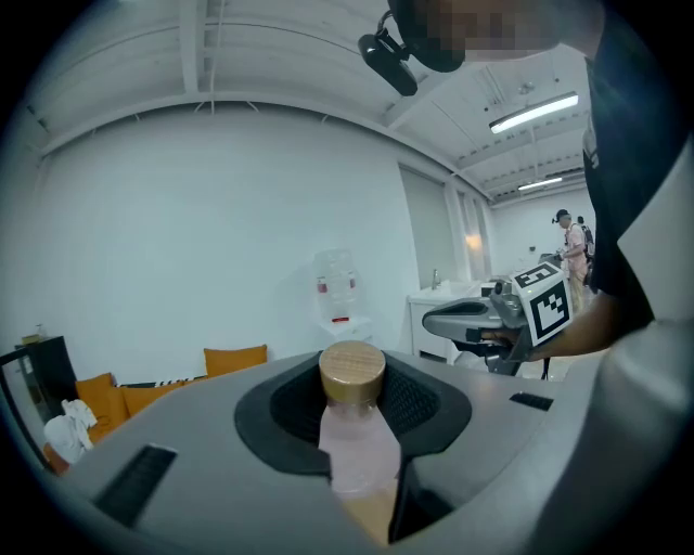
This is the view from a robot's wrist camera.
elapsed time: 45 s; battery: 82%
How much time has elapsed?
The elapsed time is 45 seconds.
What depth does the camera see pixel <374, 317> at?
It's roughly 1.6 meters from the lens.
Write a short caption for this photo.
Gripper holding a wood-capped container indoors
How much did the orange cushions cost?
Can't tell from the photo
quick q: the round light-wood cap at pixel <352, 373> under 0.11 meters from the cam?
yes
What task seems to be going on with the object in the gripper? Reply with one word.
Grasping
